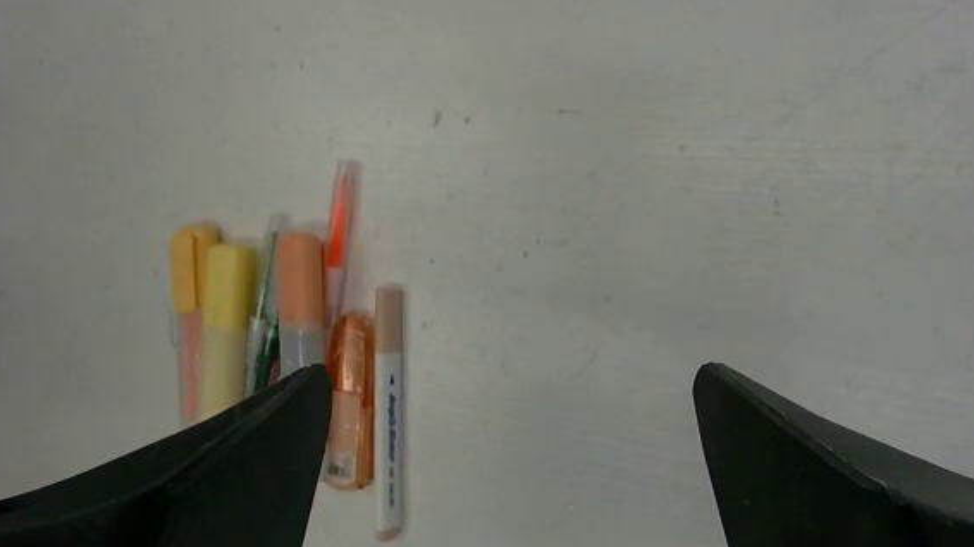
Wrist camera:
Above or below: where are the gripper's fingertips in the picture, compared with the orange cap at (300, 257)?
below
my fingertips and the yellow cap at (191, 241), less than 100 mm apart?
no
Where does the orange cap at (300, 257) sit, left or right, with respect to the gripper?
left
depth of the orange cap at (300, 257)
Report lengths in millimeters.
315 mm
